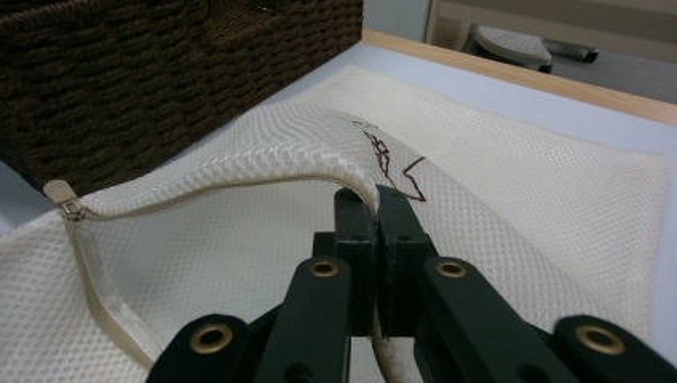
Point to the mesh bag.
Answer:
(529,198)

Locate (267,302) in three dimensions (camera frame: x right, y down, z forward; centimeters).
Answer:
(-3.8, 6.1, 19.0)

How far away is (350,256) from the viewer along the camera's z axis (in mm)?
77

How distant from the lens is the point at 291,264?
20.7 cm

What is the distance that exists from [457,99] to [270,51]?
0.18 m

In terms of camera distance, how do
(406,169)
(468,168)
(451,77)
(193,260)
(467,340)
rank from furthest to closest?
1. (451,77)
2. (468,168)
3. (193,260)
4. (406,169)
5. (467,340)

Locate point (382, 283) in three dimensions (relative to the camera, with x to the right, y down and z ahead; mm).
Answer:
(10, 22, 81)

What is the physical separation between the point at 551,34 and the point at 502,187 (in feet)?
4.15

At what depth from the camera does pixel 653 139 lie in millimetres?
291

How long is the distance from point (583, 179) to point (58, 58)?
0.35m

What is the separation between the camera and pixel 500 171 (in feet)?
0.87

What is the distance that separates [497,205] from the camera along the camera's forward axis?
240 millimetres

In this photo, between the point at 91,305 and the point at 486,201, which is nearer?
the point at 91,305

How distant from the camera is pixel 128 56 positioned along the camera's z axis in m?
0.23

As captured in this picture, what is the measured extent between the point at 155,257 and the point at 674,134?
0.42 metres

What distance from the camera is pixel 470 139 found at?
291 mm

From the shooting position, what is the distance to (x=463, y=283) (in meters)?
0.07

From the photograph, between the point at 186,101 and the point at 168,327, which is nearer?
the point at 168,327
